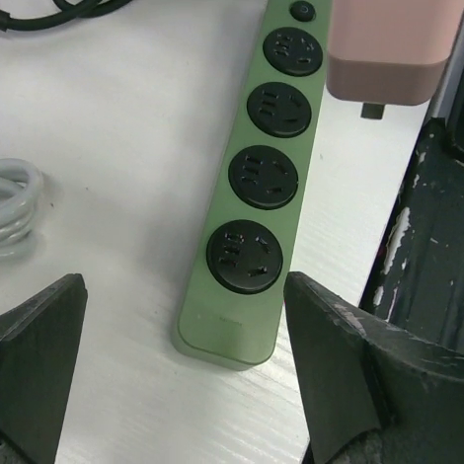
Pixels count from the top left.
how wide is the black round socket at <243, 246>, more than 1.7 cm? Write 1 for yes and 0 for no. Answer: 1
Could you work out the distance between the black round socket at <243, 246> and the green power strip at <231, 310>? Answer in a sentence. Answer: From the black round socket at <243, 246> to the green power strip at <231, 310> it is 3.1 cm.
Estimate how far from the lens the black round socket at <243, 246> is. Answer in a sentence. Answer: Seen from the camera, the black round socket at <243, 246> lies at a depth of 20.2 cm.
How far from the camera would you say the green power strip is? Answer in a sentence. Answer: From the lens, the green power strip is about 19.2 cm away.
